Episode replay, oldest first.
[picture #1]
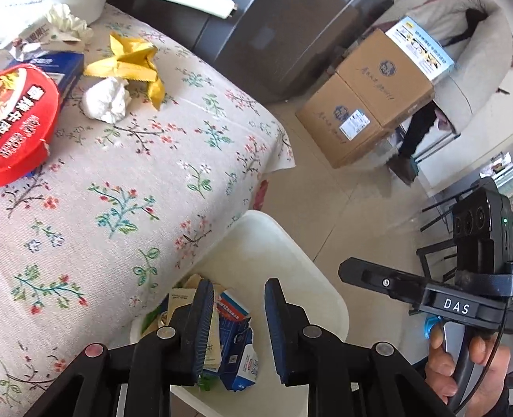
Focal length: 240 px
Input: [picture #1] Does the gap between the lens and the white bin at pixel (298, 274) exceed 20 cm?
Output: yes
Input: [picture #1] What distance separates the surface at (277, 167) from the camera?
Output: The camera is separated from the surface at (277, 167) by 36.7 cm.
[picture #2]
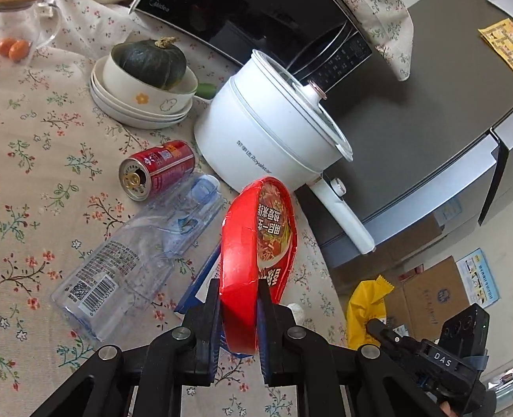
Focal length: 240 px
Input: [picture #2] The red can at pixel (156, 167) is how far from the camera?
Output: Along the camera's viewing axis, the red can at pixel (156, 167) is 22.8 cm out.
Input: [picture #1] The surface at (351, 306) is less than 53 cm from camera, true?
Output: no
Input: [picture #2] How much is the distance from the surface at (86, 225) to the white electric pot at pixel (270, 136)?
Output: The vector from the surface at (86, 225) to the white electric pot at pixel (270, 136) has a length of 24.3 cm.
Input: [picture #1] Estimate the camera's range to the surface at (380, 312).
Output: The z-distance from the camera to the surface at (380, 312) is 82.8 cm.
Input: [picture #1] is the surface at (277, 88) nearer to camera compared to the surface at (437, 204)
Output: yes
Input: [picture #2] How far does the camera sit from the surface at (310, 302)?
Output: The depth at the surface at (310, 302) is 37.4 cm.
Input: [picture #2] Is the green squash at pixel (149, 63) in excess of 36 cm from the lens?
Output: no
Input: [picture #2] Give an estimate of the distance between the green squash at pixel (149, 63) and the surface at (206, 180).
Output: Between the green squash at pixel (149, 63) and the surface at (206, 180), the distance is 17.8 cm.
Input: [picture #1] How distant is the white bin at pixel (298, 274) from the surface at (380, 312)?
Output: The distance of the surface at (380, 312) from the white bin at pixel (298, 274) is about 75.5 cm.
